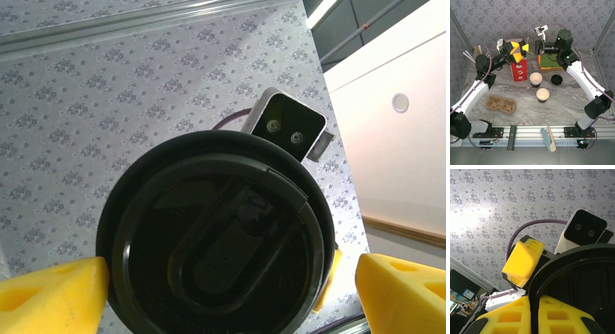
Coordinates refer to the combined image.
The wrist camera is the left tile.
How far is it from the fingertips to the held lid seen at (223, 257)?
6 mm
